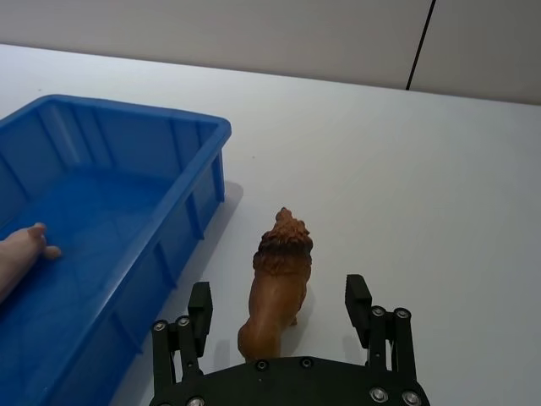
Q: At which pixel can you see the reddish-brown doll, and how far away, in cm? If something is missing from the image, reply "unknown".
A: 279,279, 18.0 centimetres
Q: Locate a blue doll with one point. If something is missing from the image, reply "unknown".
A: unknown
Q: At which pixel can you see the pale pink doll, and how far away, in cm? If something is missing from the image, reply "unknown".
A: 18,258, 22.3 centimetres
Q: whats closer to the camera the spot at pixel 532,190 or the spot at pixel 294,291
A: Checking the spot at pixel 532,190 against the spot at pixel 294,291, the one with less depth is the spot at pixel 294,291.
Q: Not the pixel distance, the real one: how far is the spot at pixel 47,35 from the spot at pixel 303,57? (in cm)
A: The Euclidean distance from the spot at pixel 47,35 to the spot at pixel 303,57 measures 43.1 centimetres.
